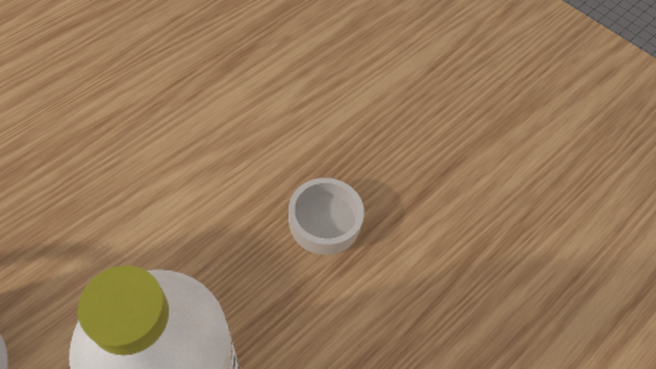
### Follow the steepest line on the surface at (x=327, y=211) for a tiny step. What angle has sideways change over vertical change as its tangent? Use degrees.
90

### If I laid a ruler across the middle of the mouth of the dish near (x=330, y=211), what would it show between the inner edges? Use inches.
1.7

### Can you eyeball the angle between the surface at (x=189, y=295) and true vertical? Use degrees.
33

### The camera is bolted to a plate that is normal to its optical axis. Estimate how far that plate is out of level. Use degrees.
32

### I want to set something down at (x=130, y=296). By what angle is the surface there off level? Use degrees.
0

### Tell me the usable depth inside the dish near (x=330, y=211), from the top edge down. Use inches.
0.6

